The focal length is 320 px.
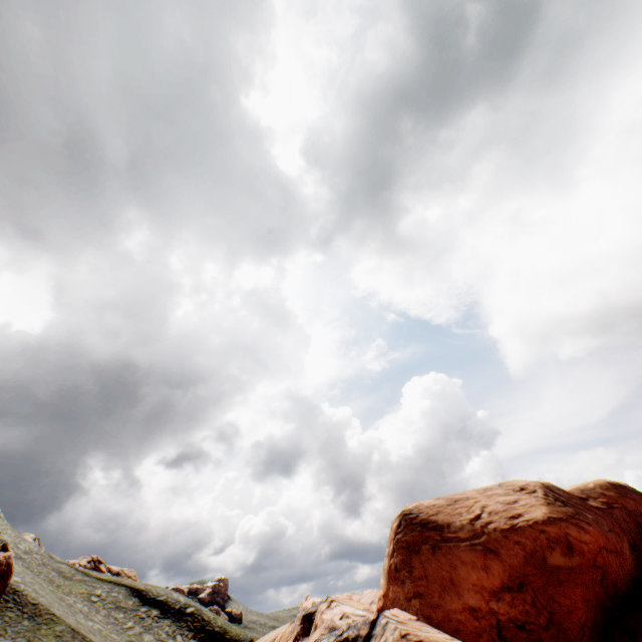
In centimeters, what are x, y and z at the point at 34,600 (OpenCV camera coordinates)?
(-2399, 2340, 2689)

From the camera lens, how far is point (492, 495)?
19.0 m

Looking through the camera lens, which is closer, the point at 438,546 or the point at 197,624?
the point at 438,546

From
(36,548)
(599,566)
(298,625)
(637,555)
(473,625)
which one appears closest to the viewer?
(473,625)

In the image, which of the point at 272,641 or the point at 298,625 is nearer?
the point at 298,625

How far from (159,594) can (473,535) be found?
54.3m

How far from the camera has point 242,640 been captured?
43.6m

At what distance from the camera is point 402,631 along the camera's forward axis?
12.5m

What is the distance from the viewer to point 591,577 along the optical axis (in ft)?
46.5

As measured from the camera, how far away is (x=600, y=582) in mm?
14352

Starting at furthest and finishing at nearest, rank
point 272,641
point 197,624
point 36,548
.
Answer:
1. point 36,548
2. point 197,624
3. point 272,641

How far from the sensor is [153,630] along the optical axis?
132 ft

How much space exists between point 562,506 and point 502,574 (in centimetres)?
571

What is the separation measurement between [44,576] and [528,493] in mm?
56028

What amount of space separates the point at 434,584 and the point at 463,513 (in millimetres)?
3805

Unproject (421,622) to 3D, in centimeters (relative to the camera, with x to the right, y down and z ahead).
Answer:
(449, 1341, 1428)

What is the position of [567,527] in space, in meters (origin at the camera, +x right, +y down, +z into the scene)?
(11.18, 9.36, 14.57)

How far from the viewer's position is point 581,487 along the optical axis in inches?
856

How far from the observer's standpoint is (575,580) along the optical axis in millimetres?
13891

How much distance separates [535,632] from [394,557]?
6198 millimetres

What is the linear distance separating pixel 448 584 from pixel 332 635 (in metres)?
5.64

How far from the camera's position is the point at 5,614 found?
24.6m

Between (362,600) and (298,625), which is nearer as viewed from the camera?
(298,625)
